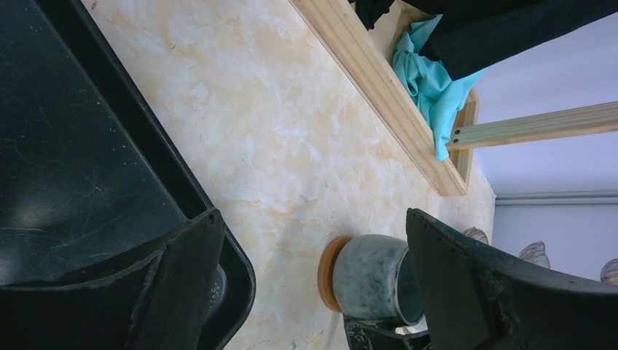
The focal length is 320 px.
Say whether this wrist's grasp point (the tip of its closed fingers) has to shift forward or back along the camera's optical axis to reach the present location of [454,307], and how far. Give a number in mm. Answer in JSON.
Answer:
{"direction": "back", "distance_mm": 51}

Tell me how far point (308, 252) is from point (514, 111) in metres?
0.595

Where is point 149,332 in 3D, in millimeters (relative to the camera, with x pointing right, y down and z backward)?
(-43, 42, -82)

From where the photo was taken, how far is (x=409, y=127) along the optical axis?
0.466 m

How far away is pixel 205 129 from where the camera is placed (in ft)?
0.883

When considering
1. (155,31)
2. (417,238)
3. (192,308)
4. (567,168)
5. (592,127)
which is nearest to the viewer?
(192,308)

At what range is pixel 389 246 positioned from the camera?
0.319 metres

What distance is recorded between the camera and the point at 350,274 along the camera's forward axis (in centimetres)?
32.2

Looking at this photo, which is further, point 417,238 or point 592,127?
point 592,127

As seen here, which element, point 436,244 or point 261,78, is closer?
point 436,244

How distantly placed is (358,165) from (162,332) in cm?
35.5

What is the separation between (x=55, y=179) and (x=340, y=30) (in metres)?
0.308

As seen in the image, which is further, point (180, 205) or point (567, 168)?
point (567, 168)

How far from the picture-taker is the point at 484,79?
0.635 metres

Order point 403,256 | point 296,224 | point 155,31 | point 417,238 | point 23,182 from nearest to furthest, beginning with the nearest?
point 417,238
point 23,182
point 155,31
point 403,256
point 296,224

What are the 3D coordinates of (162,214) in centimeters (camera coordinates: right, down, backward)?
(-11.5, 3.0, -23.7)

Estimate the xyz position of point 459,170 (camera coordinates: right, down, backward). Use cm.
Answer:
(27.6, -0.9, -59.6)

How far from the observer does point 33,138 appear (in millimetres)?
187

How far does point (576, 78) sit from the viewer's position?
570 millimetres

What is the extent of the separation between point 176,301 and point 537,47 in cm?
67.6

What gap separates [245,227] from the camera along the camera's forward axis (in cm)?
29.0

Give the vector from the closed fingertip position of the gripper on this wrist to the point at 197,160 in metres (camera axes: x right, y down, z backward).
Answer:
(-0.097, -0.032, -0.112)

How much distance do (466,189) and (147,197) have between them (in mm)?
519

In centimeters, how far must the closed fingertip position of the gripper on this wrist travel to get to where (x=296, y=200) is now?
19.0

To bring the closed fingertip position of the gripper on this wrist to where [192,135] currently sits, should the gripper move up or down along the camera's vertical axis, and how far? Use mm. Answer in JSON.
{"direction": "up", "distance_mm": 52}

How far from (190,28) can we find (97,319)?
0.864ft

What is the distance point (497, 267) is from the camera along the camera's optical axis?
0.080m
